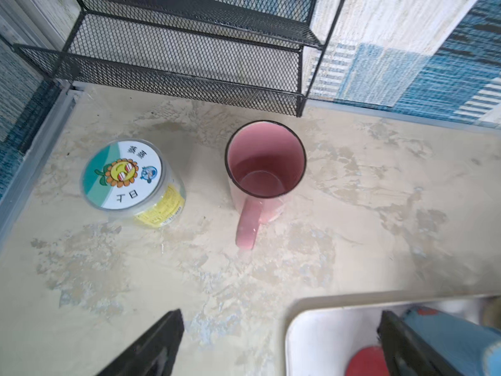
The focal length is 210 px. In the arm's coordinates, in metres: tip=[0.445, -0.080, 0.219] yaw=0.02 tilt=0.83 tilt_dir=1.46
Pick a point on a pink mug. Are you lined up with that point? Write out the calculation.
Pink mug: at (265, 155)
Spot straight below the gripper: (256, 278)
Error right in the picture ~ 0.003 m
Error up in the picture ~ 0.146 m
Picture right, in the arm's axes = (cos(yaw), sin(yaw)) = (cos(0.02), sin(0.02)) = (1.000, 0.020)
Picture up, in the arm's axes = (-sin(yaw), cos(yaw)) = (-0.020, 1.000)
Move = error right * picture right + error up * picture up = 0.003 * (1.000, 0.020) + 0.146 * (-0.020, 1.000) = (0.000, 0.146) m
Target = tip + move = (0.445, -0.080) + (0.000, 0.146) = (0.445, 0.066) m
Length of the move = sqrt(0.000**2 + 0.146**2) = 0.146 m
Lined up (within 0.02 m)? 0.146 >= 0.02, so no
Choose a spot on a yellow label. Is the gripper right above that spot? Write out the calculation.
Yellow label: at (166, 209)
Spot straight below the gripper: (256, 278)
Error right in the picture ~ -0.116 m
Error up in the picture ~ 0.077 m
Picture right, in the arm's axes = (cos(yaw), sin(yaw)) = (cos(0.02), sin(0.02)) = (1.000, 0.020)
Picture up, in the arm's axes = (-sin(yaw), cos(yaw)) = (-0.020, 1.000)
Move = error right * picture right + error up * picture up = -0.116 * (1.000, 0.020) + 0.077 * (-0.020, 1.000) = (-0.118, 0.075) m
Target = tip + move = (0.445, -0.080) + (-0.118, 0.075) = (0.327, -0.005) m
Length of the move = sqrt((-0.118)**2 + 0.075**2) = 0.140 m
Lined up (within 0.02 m)? 0.140 >= 0.02, so no
